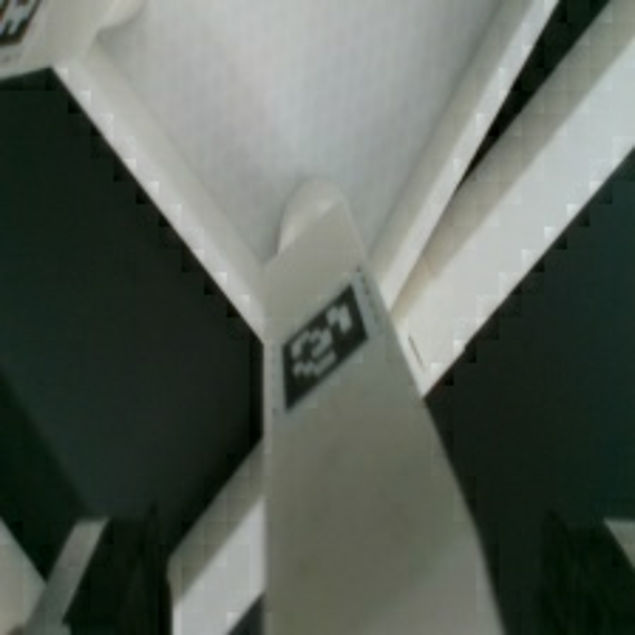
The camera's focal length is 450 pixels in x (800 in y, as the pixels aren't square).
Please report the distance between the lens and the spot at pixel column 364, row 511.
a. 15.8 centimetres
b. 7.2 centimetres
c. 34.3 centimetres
b
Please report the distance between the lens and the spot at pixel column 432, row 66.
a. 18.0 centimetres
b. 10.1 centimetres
a
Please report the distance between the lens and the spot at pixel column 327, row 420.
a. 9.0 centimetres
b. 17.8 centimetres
a
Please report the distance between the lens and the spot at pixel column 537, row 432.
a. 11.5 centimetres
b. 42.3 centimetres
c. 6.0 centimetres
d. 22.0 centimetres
d
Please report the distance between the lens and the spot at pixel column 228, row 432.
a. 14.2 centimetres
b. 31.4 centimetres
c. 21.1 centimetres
c
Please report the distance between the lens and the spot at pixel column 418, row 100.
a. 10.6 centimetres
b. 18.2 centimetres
b
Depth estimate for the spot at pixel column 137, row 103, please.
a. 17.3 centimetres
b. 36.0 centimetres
a
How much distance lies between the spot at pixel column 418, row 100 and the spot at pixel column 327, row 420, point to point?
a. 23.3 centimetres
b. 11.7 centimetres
b
